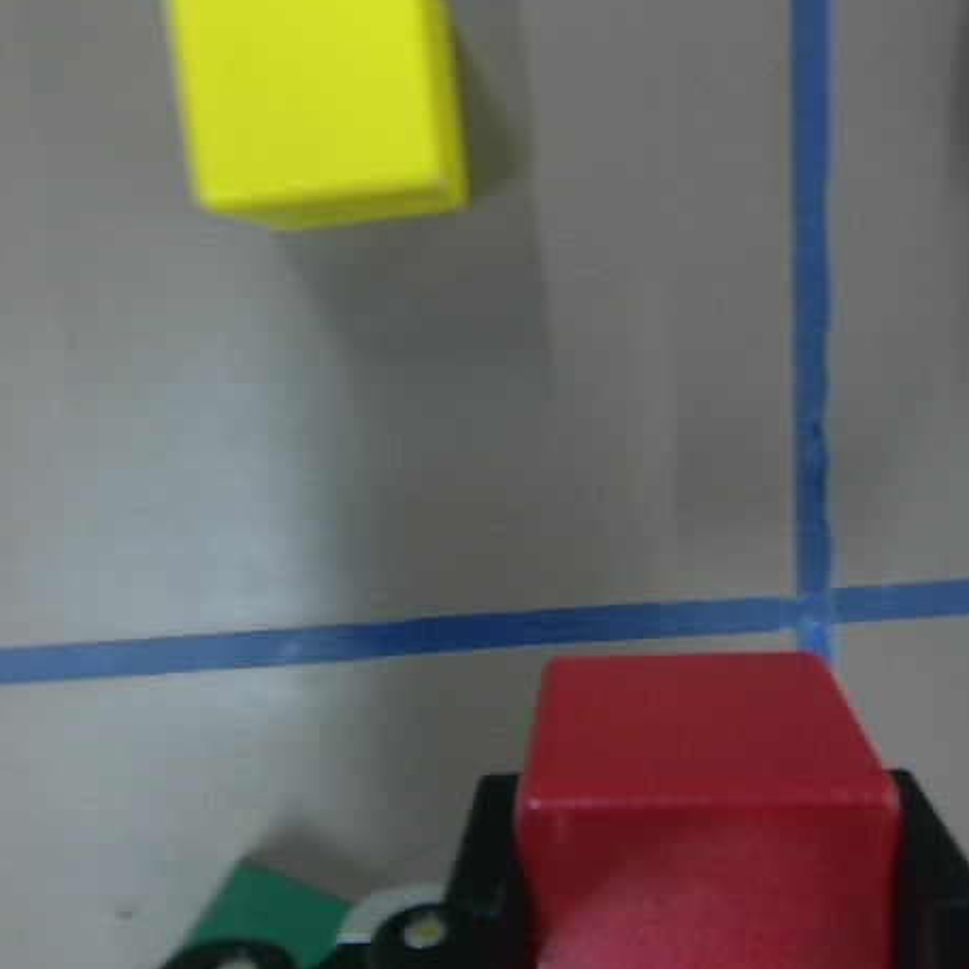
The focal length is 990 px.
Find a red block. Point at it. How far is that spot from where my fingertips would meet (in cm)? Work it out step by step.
Where the fingertips would meet: at (691, 826), depth ≈ 16.0 cm
Red block: at (705, 810), depth ≈ 12.8 cm
Forward = object depth - fingertip depth = 12.8 - 16.0 = -3.2 cm
Right of the fingertips ≈ -0.1 cm
Down from the fingertips ≈ -1.4 cm
Total distance = sqrt(forward^2 + right^2 + down^2) = sqrt((-3.2)^2 + (-0.1)^2 + (-1.4)^2) = 3.5 cm
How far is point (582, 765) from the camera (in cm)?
13.6
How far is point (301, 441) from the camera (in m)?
0.254
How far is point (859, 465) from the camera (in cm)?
25.9
